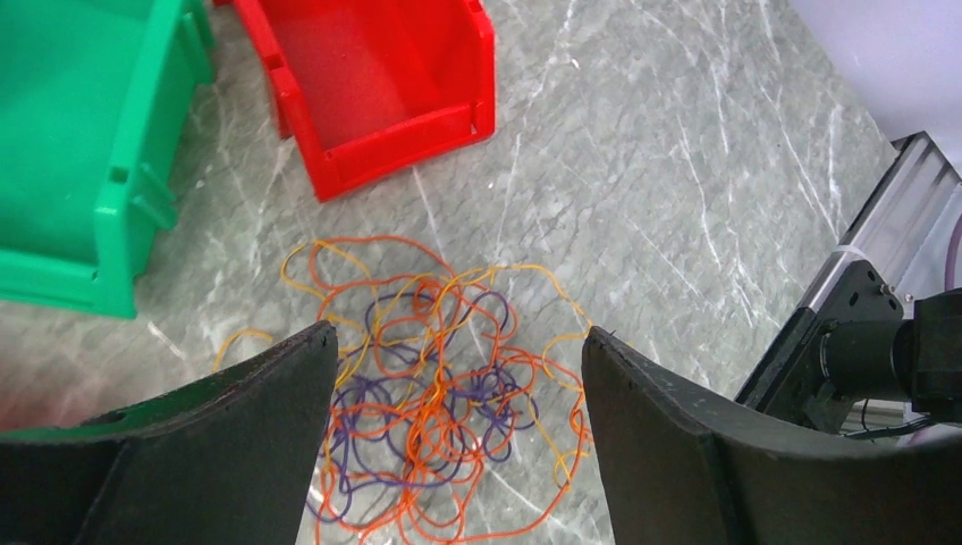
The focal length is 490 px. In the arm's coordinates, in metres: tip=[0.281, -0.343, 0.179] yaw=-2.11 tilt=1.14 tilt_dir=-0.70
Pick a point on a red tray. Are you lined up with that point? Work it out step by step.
Red tray: pixel (379, 65)
Where the gripper would land if lowered vertically: (379, 359)
Gap right in the picture ≈ -0.014 m
Gap up in the picture ≈ 0.192 m
Picture right, in the arm's axes = (cos(yaw), sin(yaw)) = (cos(-2.11), sin(-2.11)) = (-0.513, -0.858)
Picture up, in the arm's axes = (-sin(yaw), cos(yaw)) = (0.858, -0.513)
Move = gap right · picture right + gap up · picture up = -0.014 · (-0.513, -0.858) + 0.192 · (0.858, -0.513) = (0.172, -0.086) m
Goal = tip + move = (0.281, -0.343) + (0.172, -0.086) = (0.453, -0.429) m
Distance to move = √(0.172² + (-0.086)²) = 0.192 m
Lined up (within 0.02 m)? 0.192 ≥ 0.02, so no
